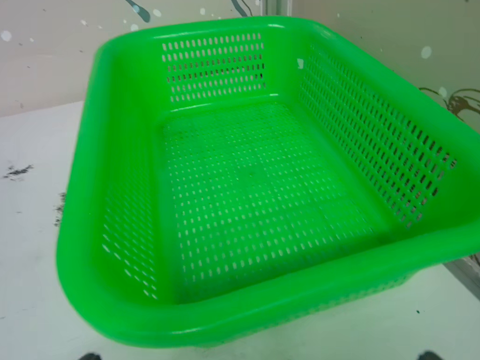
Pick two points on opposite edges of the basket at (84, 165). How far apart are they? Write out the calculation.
True span ≈ 26.8 cm
Opposite edges: (60, 226), (435, 103)
Span in pixels = √((435 − 60)² + (226 − 103)²) = 395 px
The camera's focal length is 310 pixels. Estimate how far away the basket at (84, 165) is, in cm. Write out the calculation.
Distance from the camera = focal length × true span ÷ span in pixels = 310 × 26.8 ÷ 395 = 21.0 cm
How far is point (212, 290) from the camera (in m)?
0.240
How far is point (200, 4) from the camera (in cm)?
47.7
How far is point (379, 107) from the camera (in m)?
0.286
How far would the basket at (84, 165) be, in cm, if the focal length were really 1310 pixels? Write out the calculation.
Distance from the camera = focal length × true span ÷ span in pixels = 1310 × 26.8 ÷ 395 = 88.9 cm
